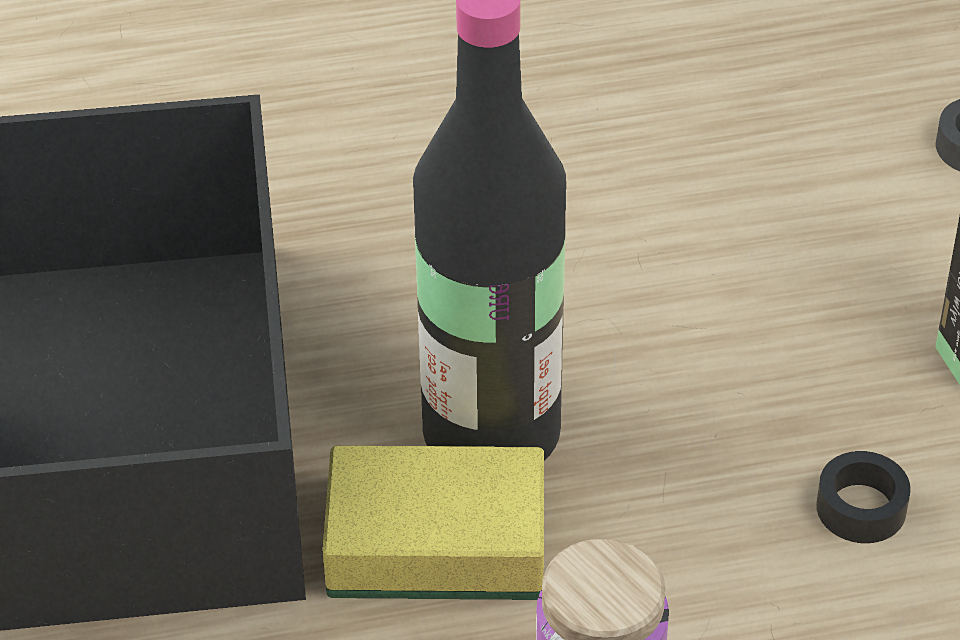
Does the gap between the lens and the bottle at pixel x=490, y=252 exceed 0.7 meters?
Yep.
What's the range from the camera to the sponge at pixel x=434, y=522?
1.26 meters.
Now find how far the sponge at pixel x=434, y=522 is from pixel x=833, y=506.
0.21 meters.
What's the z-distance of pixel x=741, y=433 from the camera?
1.35 meters.
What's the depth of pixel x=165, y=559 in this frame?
1.24 meters.
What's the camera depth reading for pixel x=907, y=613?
1.27 meters.
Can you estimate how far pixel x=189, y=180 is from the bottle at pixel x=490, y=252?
0.26 meters.
